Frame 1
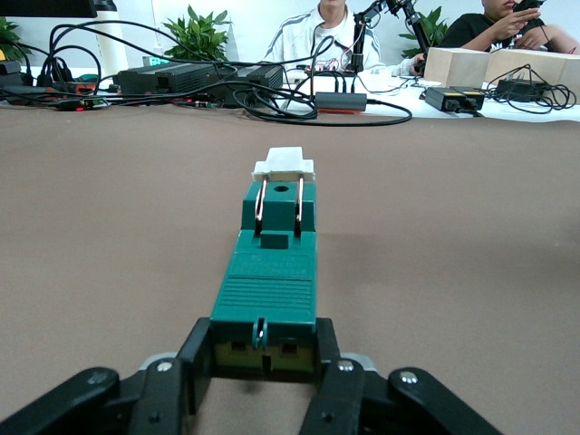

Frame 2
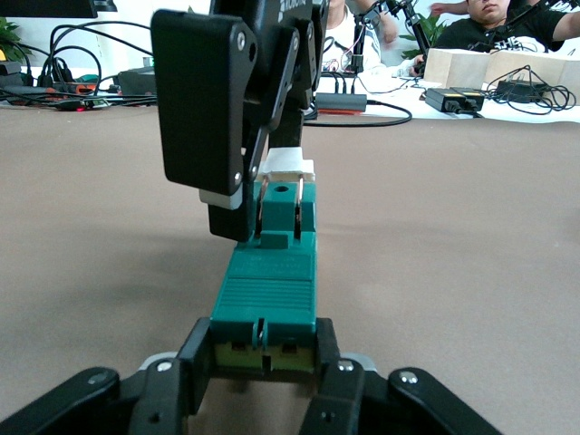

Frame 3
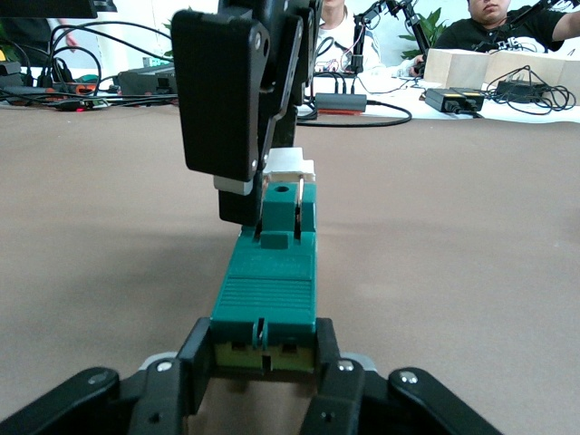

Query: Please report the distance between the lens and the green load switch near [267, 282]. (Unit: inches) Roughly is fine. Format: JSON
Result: {"estimate_in": 6}
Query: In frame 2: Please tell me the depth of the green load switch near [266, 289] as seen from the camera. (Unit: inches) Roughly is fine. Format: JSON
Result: {"estimate_in": 6}
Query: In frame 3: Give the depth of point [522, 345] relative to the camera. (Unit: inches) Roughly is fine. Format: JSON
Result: {"estimate_in": 7}
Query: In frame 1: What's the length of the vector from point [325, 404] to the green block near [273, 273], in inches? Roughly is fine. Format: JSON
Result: {"estimate_in": 3}
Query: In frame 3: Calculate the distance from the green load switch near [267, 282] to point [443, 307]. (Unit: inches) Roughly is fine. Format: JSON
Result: {"estimate_in": 4}
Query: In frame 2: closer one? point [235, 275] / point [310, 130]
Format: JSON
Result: {"estimate": "point [235, 275]"}
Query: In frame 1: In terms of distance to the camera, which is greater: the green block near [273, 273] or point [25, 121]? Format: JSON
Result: {"estimate": "point [25, 121]"}
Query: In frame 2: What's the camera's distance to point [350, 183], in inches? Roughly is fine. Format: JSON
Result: {"estimate_in": 13}
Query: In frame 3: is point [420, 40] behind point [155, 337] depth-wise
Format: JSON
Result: {"estimate": true}
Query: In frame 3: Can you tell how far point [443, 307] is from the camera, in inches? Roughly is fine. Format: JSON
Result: {"estimate_in": 7}
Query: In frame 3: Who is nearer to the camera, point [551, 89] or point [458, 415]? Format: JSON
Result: {"estimate": "point [458, 415]"}
